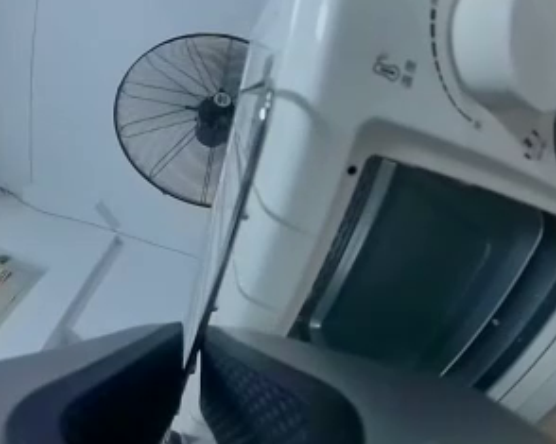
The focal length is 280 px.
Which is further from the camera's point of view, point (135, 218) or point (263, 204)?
point (135, 218)

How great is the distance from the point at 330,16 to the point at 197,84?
1.018 metres

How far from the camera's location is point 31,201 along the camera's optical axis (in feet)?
4.337

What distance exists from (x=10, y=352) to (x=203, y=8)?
5.459 ft

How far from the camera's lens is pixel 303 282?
4.57 inches

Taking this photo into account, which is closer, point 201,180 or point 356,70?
point 356,70

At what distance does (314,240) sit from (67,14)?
66.61 inches

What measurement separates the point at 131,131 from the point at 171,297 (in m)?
0.809

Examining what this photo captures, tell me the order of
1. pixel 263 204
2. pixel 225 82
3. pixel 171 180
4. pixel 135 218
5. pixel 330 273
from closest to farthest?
pixel 263 204 < pixel 330 273 < pixel 225 82 < pixel 171 180 < pixel 135 218

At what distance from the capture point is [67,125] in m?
1.205

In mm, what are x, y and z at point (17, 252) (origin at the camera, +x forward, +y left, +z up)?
(1032, 1253, -199)

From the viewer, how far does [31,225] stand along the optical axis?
3.986 feet

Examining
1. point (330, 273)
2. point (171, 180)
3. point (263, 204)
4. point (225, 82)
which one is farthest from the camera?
point (171, 180)

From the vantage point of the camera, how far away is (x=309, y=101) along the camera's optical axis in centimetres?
7.1

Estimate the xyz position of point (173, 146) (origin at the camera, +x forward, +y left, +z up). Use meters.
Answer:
(1.024, 0.399, 0.294)

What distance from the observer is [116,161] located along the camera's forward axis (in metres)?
1.354

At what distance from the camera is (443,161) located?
3.55 inches

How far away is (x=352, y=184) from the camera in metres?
0.088

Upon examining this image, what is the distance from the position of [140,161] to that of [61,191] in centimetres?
83.6

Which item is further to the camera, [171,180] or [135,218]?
[135,218]

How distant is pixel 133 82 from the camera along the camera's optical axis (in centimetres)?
85.2

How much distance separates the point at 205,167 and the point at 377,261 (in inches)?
34.46

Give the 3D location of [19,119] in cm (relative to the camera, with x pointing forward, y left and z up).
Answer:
(111.9, 145.3, 56.8)
